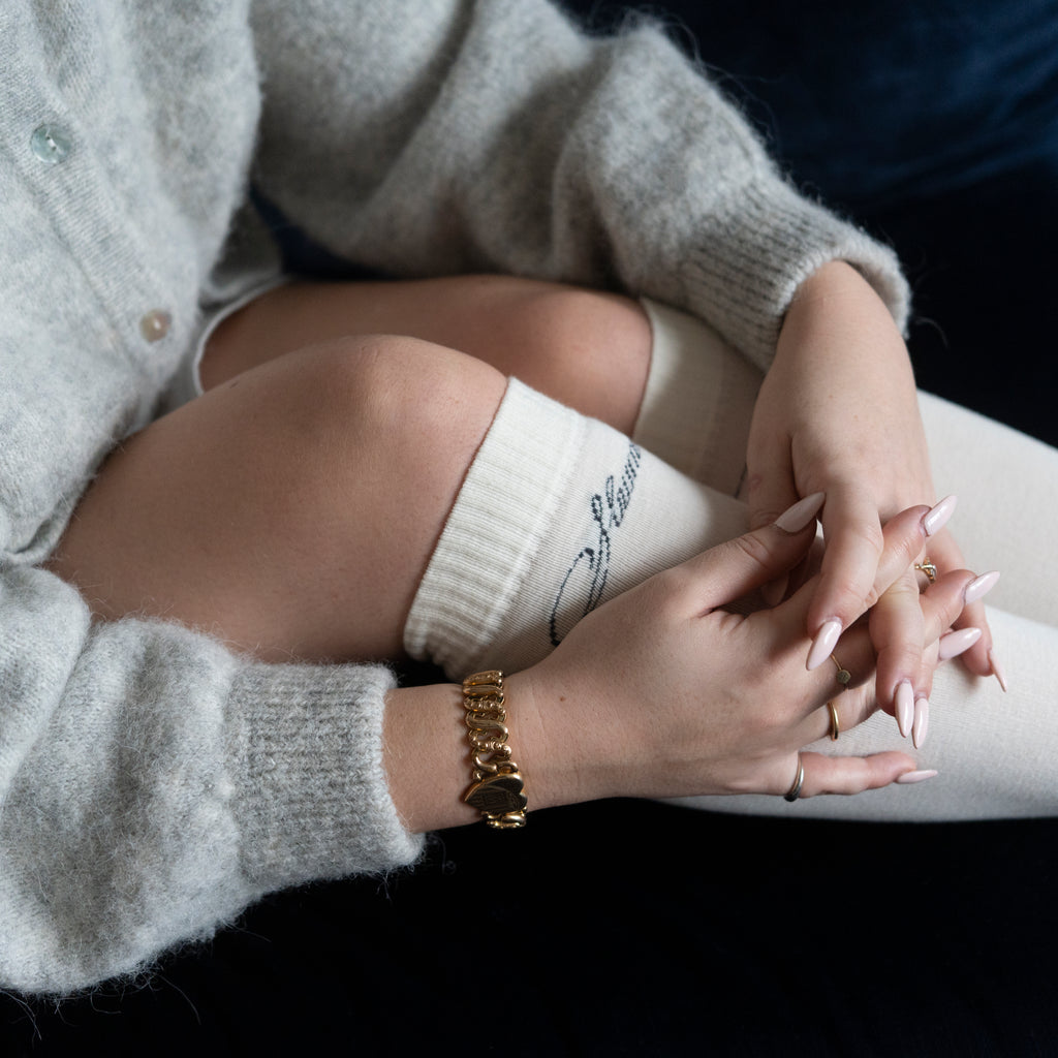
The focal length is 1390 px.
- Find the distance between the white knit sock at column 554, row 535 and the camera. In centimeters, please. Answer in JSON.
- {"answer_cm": 54.4}
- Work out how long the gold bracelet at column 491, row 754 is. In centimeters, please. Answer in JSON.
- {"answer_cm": 6.1}
